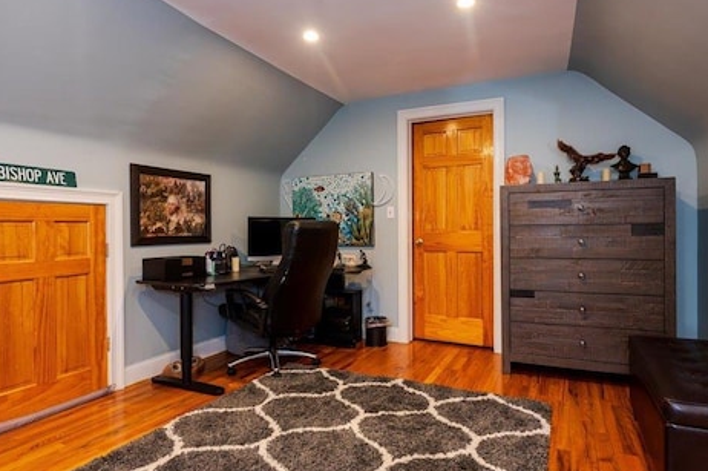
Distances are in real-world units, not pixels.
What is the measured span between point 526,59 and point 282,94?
1.94 metres

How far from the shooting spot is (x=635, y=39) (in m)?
2.21

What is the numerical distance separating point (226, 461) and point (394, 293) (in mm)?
2324

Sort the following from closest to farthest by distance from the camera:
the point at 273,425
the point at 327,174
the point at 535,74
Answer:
the point at 273,425 → the point at 535,74 → the point at 327,174

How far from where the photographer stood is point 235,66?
3034 mm

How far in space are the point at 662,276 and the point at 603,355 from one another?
2.08 ft

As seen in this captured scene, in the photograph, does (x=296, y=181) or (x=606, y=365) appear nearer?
(x=606, y=365)

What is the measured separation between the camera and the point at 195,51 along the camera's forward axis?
2726 millimetres

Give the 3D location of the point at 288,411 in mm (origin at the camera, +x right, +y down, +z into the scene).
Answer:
(-371, 1016, 2499)

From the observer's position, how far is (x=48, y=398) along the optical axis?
8.64ft

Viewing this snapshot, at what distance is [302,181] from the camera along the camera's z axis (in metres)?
4.45

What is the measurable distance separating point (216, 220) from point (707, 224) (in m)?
3.72

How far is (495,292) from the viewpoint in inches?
144

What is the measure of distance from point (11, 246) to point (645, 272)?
3777 millimetres

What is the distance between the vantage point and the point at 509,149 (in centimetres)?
355

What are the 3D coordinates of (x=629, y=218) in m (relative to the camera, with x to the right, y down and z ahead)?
(1.80, -0.11, 2.70)

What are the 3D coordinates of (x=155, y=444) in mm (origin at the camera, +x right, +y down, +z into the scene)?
(-970, 1024, 2164)

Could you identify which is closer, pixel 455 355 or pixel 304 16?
pixel 304 16

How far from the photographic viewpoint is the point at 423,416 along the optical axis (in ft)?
7.85

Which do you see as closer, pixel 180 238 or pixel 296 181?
pixel 180 238

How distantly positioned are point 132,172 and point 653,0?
3.18 m

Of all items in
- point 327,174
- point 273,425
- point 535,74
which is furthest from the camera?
point 327,174

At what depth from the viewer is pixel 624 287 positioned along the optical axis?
272 cm
